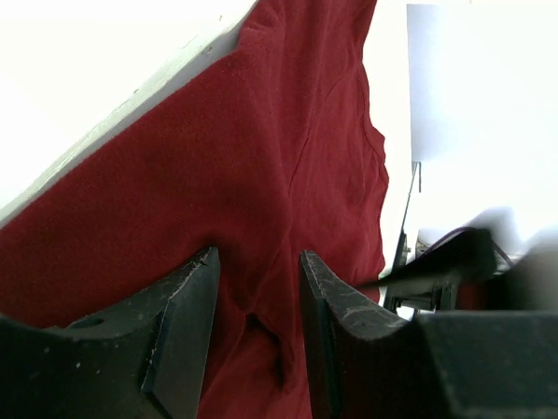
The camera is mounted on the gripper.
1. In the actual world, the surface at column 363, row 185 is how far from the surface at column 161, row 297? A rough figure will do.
10 inches
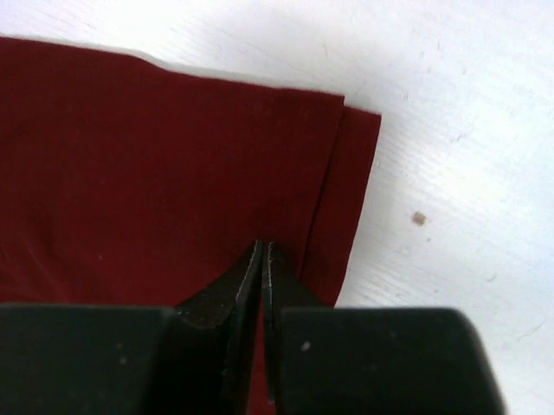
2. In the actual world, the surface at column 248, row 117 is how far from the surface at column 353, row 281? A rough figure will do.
4 inches
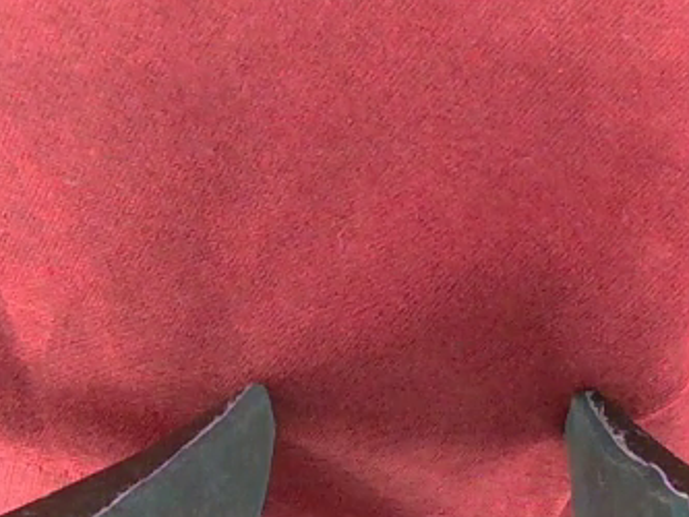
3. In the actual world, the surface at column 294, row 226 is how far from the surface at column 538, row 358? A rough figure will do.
2 inches
